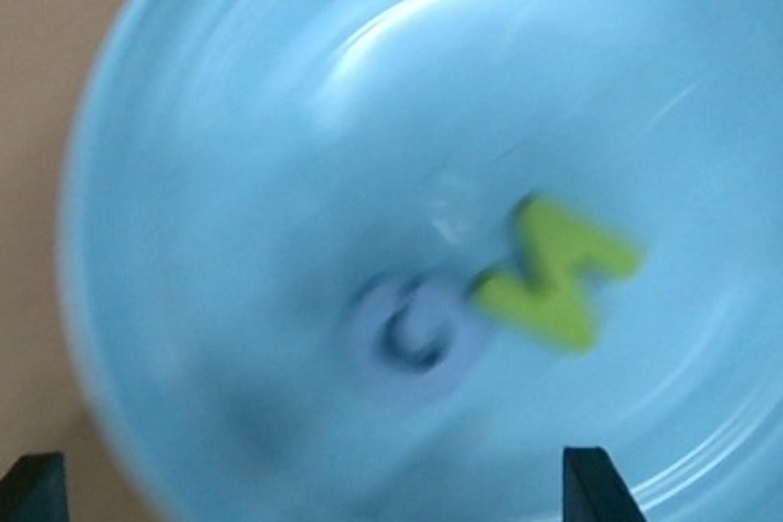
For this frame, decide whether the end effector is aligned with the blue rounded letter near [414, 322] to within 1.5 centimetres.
no
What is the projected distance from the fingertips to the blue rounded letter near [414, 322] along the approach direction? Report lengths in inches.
1.4 inches
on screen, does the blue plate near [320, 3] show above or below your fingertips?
above
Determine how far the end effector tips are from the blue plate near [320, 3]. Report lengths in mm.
97 millimetres
